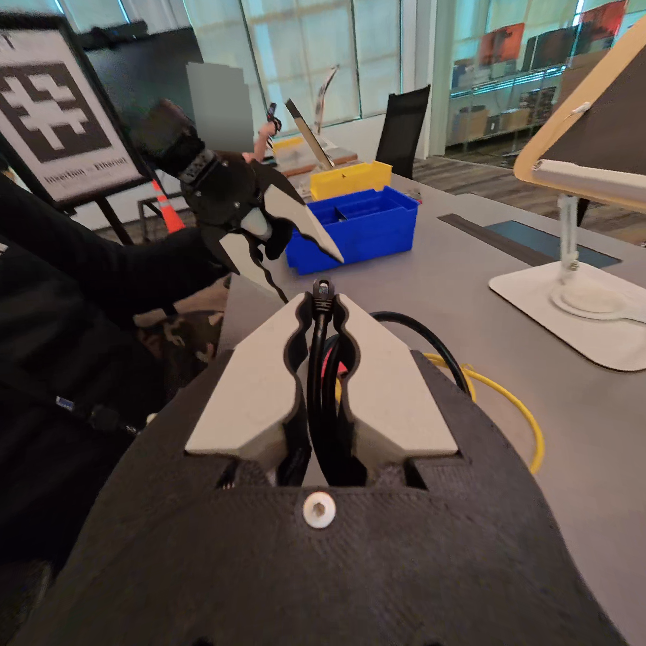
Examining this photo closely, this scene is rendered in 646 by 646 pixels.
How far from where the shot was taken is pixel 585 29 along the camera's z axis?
12.520 feet

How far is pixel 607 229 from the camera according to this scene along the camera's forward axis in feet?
6.085

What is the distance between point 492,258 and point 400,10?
564.6 centimetres

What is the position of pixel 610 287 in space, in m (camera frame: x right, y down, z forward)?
(0.423, -0.052, 0.399)

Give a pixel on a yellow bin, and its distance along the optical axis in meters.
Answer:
[349,178], 0.981 meters

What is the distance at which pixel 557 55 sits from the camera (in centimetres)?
399.3

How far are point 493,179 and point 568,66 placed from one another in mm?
997

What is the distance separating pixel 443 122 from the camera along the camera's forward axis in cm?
456.8

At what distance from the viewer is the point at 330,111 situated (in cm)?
450.8

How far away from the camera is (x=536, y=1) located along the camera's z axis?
3.836 m

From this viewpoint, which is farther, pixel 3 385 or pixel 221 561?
pixel 3 385

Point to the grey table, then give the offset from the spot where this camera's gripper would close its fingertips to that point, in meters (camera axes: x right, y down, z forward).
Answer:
(437, 314), offset (0.181, 0.002, 0.277)

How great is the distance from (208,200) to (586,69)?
3819mm

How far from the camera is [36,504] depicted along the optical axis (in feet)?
0.724

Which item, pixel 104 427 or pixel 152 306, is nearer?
pixel 104 427

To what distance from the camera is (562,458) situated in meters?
0.244

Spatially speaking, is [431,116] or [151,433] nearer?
[151,433]

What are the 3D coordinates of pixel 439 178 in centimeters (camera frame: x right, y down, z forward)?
(157.1, -194.6, 364.2)

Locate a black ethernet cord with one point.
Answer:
(320, 367)

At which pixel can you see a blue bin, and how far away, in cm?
[353,227], 56.0 cm

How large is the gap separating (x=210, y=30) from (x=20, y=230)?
17.523 feet
